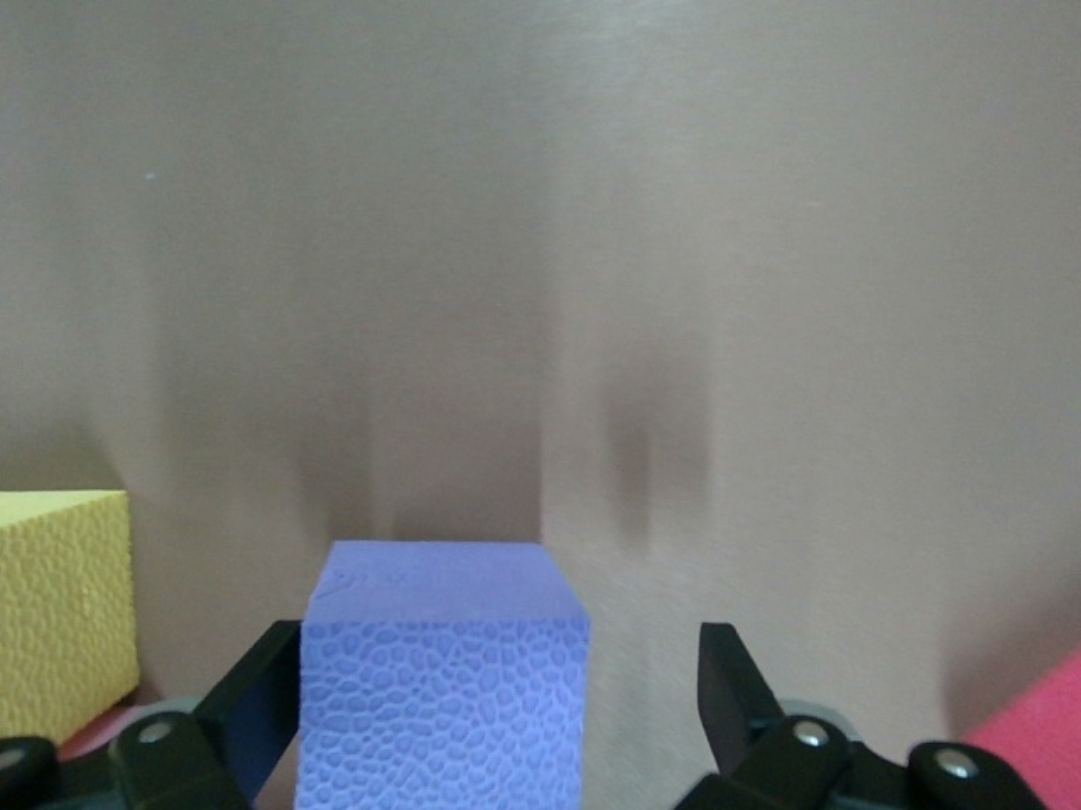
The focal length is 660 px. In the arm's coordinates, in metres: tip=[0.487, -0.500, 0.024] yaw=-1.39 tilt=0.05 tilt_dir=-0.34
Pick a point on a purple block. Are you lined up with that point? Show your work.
Purple block: pixel (445, 674)
Going straight down, the gripper lands at: (504, 659)
Error right in the image ≈ -0.010 m
Error up in the image ≈ 0.014 m (measured in the arm's xy plane; from this camera angle, the point appears below the landing spot)
Image right, in the arm's axes = (cos(yaw), sin(yaw)) = (cos(-1.39), sin(-1.39)) = (0.180, -0.984)
Image up, in the arm's axes = (-sin(yaw), cos(yaw)) = (0.984, 0.180)
Move = error right × image right + error up × image up = -0.010 × (0.180, -0.984) + 0.014 × (0.984, 0.180) = (0.012, 0.012) m
Target = tip + move = (0.487, -0.500) + (0.012, 0.012) = (0.499, -0.488) m
Length of the move = √(0.012² + 0.012²) = 0.017 m
Lined up (within 0.02 m)? 0.017 < 0.02, so yes
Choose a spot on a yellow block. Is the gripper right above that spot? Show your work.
Yellow block: pixel (59, 610)
Going straight down, the gripper lands at: (504, 659)
Error right in the image ≈ -0.115 m
Error up in the image ≈ 0.013 m
Image right, in the arm's axes = (cos(yaw), sin(yaw)) = (cos(-1.39), sin(-1.39)) = (0.180, -0.984)
Image up, in the arm's axes = (-sin(yaw), cos(yaw)) = (0.984, 0.180)
Move = error right × image right + error up × image up = -0.115 × (0.180, -0.984) + 0.013 × (0.984, 0.180) = (-0.008, 0.115) m
Target = tip + move = (0.487, -0.500) + (-0.008, 0.115) = (0.479, -0.385) m
Length of the move = √((-0.008)² + 0.115²) = 0.115 m
Lined up (within 0.02 m)? 0.115 ≥ 0.02, so no
